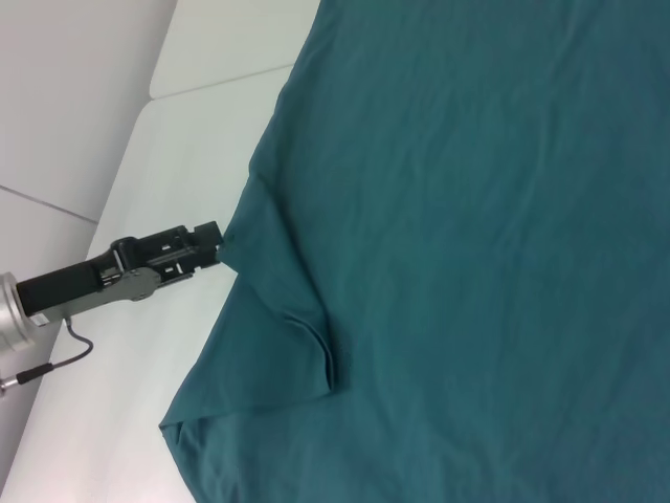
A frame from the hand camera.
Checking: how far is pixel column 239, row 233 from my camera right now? 54.0 cm
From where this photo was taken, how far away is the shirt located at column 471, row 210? 38.6 cm
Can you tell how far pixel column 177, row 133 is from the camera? 72.0 cm
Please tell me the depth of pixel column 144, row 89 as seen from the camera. 84.1 cm
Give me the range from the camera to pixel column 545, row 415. 31.4 cm
